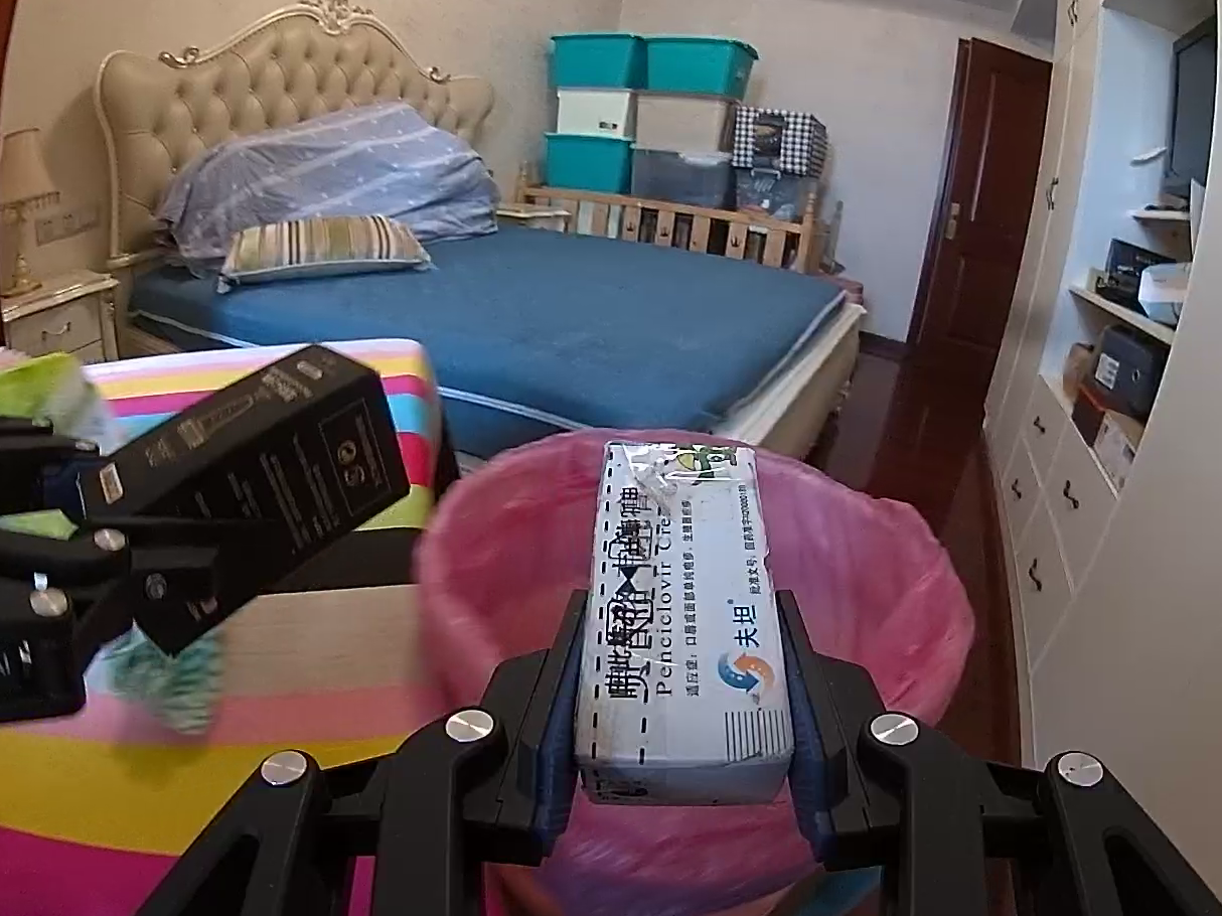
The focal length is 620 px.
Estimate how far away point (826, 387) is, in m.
1.661
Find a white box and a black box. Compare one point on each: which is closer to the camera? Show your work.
White box: pixel (684, 692), depth ≈ 9.6 cm
Black box: pixel (293, 446), depth ≈ 13.3 cm
Depths: 9.6 < 13.3
Answer: white box
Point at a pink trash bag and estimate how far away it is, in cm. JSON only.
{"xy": [505, 551], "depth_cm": 30.0}
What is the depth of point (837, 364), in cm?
183.4
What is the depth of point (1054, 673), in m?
0.943
